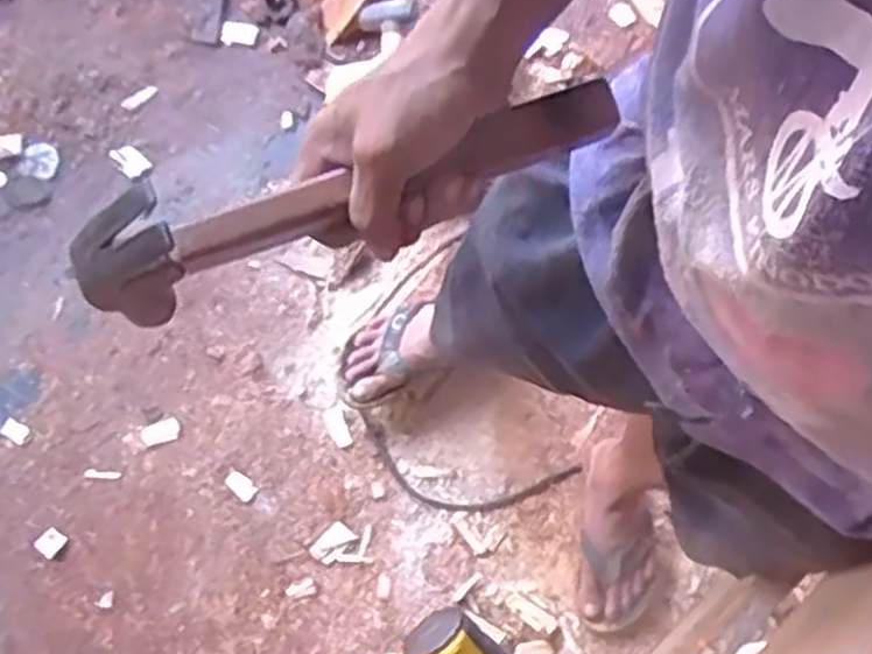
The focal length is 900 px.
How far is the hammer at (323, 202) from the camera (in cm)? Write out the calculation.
Edges: (83, 296), (600, 77)
Real span across the view ~ 27.8 cm
Span in the image = sqrt((600 - 83)**2 + (296 - 77)**2) = 561 px
Distance from the camera = focal length * real span / span in the image = 900 * 27.8 / 561 = 44.6 cm
